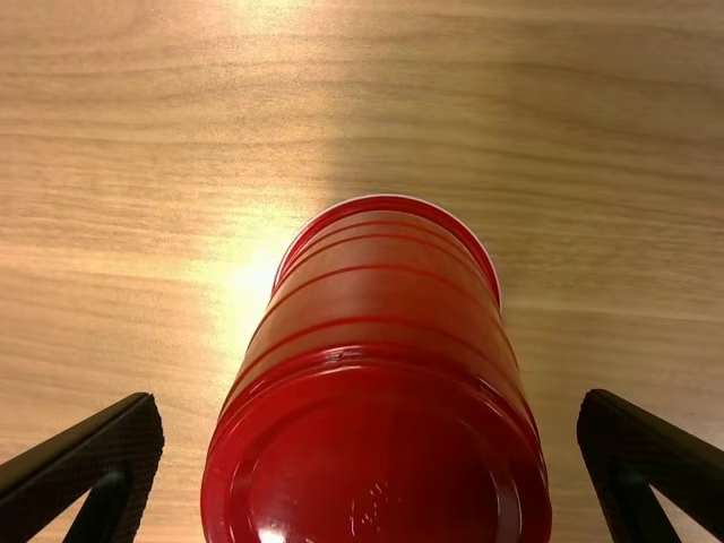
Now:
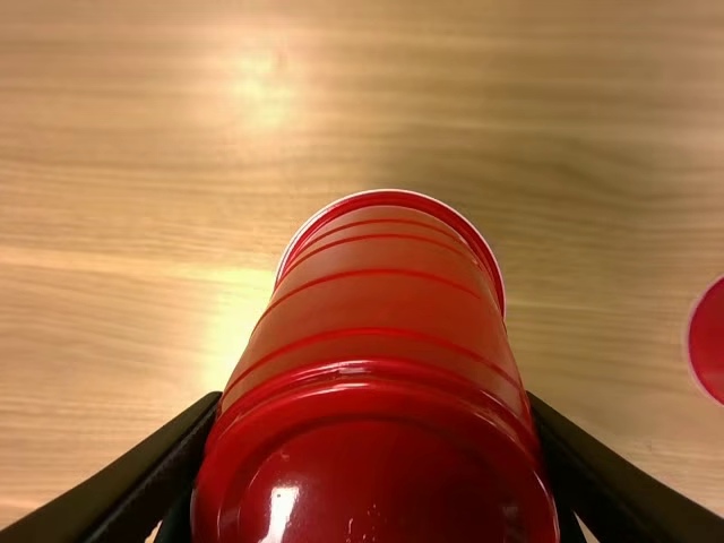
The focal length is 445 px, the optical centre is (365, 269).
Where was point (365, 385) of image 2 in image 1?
moved
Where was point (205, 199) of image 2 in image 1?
[112, 153]
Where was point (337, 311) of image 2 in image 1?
moved
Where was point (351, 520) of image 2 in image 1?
moved
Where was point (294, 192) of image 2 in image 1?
[250, 139]
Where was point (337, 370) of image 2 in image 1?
moved
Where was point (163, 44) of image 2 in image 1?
out of view
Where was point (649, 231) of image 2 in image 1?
out of view
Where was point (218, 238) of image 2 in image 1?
[140, 213]
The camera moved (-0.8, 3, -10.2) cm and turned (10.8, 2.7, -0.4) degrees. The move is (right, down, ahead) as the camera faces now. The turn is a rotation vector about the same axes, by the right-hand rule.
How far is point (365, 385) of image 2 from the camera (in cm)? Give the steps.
Same point in image 1: it moved, so can't triangulate
Depth ~ 6.1 cm
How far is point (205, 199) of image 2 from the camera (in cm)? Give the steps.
Same point in image 1: (112, 153)
Lens distortion: small
Corrected for the turn = (112, 153) rotated by (-10.8, -2.7, 0.4) degrees = (92, 236)
Shift in x = 92 - 205 = -113 px
Pixels from centre = 92 - 365 = -273 px
Depth = (focal length * move right - pixels from centre * move ahead) / shift = (445 * (-0.8) - (-273) * (-10.2)) / (-113) = (-356 - 2784.6) / (-113) = -3140.6 / (-113) = 27.8 cm
